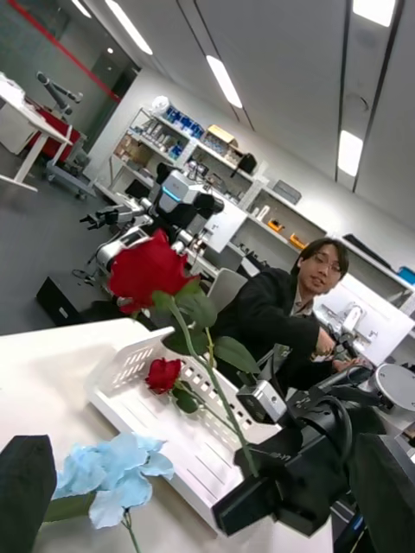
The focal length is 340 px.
Rebuilding this photo as paper cutout layers, should the red flower at pixel (162,375) be placed behind the bloom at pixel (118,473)? yes
Which side of the image, left or right, is farther from the bloom? right
To hold on to the bloom for as long as possible while panning, which way should the camera go, left or right? left
If a depth map placed the red flower at pixel (162,375) at the distance where the bloom really is, would the mapped distance for the red flower at pixel (162,375) be too high or too low? too low
